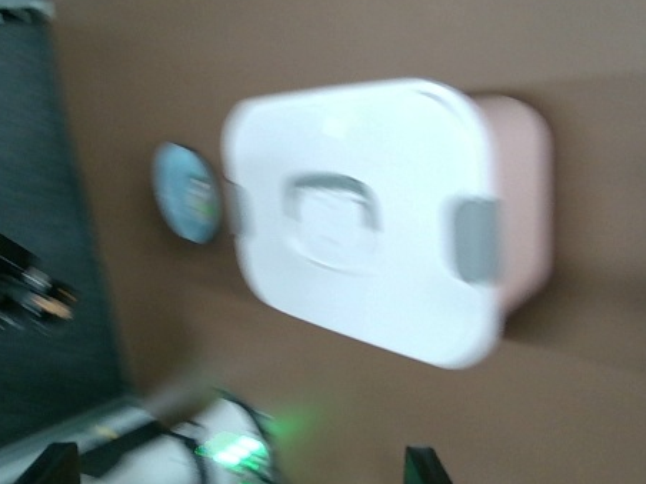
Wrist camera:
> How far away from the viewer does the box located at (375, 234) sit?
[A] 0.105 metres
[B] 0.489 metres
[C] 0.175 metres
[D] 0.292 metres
B
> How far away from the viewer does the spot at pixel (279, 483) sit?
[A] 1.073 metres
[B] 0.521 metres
A
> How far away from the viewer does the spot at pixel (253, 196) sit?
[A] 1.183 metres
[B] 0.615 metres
B
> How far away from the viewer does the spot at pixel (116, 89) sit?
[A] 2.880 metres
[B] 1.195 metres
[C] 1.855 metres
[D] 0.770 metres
B
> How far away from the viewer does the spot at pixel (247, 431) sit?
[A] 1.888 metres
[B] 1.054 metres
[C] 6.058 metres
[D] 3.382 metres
B
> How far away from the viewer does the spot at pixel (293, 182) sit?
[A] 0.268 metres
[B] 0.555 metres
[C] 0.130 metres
B
